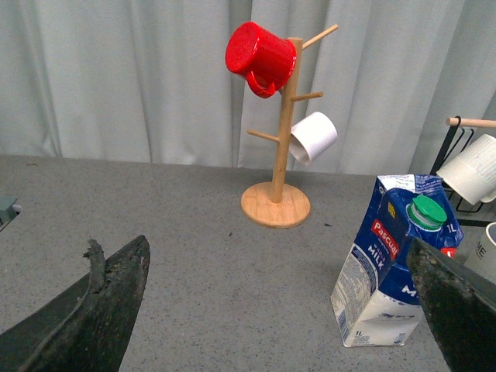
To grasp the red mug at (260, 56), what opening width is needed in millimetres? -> 93
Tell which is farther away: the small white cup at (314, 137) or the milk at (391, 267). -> small white cup
